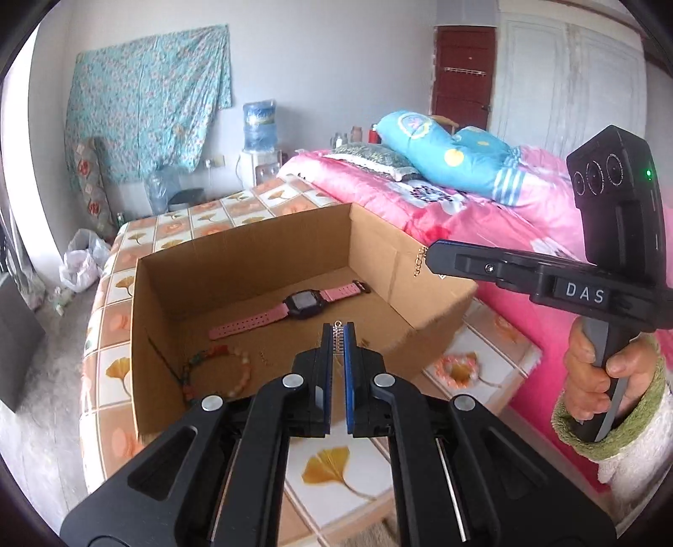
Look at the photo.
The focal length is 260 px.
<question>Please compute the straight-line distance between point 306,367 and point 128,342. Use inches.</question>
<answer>about 13.3 inches</answer>
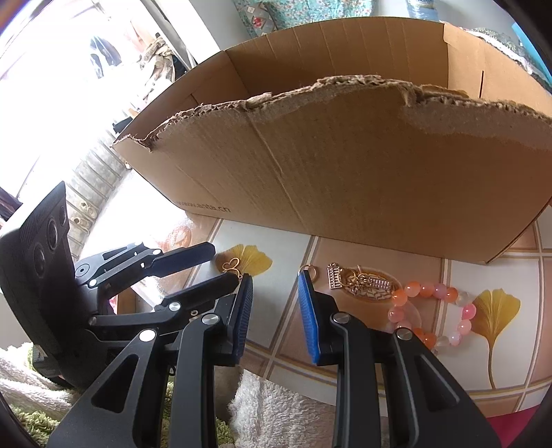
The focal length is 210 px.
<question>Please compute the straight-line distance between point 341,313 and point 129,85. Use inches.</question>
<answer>about 108.3 inches</answer>
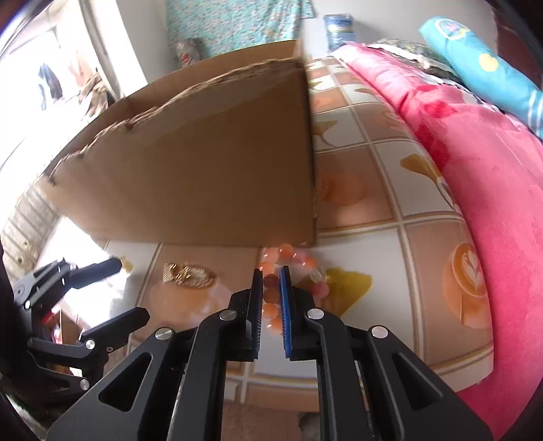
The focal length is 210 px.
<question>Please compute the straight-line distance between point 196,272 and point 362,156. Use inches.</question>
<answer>about 6.9 inches</answer>
